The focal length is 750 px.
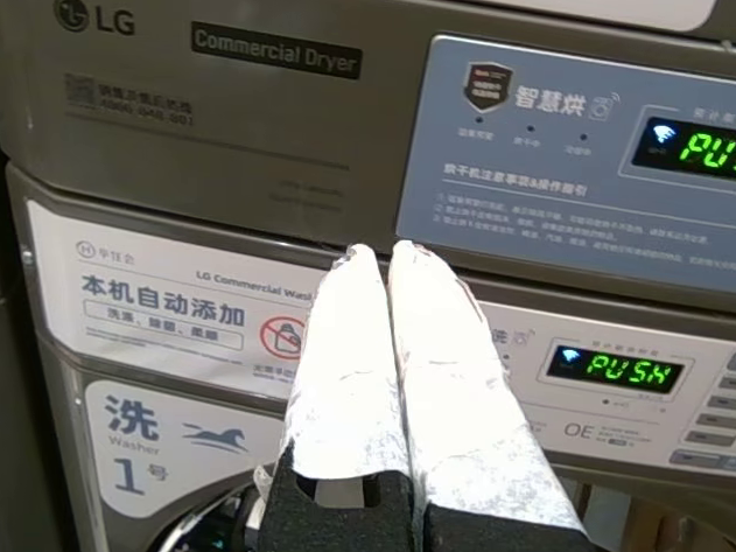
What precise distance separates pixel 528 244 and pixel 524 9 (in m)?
0.113

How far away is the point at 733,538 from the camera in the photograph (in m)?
0.527

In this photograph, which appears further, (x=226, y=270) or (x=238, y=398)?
(x=238, y=398)

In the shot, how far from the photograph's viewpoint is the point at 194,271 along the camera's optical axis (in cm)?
41.7

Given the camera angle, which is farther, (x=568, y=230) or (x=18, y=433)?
(x=18, y=433)

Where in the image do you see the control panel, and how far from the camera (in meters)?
(728, 172), 0.348 meters

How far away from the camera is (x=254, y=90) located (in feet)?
1.132

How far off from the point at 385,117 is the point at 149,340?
0.689ft

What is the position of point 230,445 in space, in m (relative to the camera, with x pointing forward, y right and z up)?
(0.502, -0.093, -0.113)

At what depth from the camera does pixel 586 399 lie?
0.443 meters

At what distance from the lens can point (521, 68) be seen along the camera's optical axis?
0.325 metres

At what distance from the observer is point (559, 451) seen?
1.541ft

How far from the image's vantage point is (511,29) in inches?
12.47

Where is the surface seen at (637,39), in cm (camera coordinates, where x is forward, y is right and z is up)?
(31.5, 10.7, 9.5)

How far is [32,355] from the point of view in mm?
566

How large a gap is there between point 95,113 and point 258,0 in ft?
0.344

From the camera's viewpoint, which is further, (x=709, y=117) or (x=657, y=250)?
(x=657, y=250)

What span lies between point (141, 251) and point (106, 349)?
0.087 m
